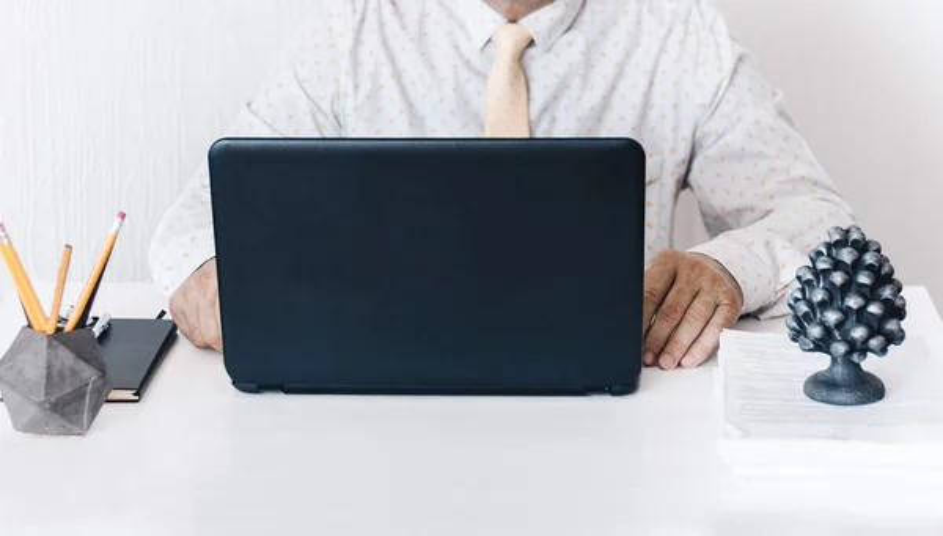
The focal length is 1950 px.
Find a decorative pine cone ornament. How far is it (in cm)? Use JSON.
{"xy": [846, 315], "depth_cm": 162.3}
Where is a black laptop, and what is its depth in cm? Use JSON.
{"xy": [429, 264], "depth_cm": 166.6}
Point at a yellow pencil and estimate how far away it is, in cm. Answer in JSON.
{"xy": [95, 275], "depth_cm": 170.5}
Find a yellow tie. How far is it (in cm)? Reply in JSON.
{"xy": [508, 85], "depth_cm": 243.0}
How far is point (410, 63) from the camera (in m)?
2.496
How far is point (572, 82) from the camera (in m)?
2.473
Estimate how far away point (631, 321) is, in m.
1.684
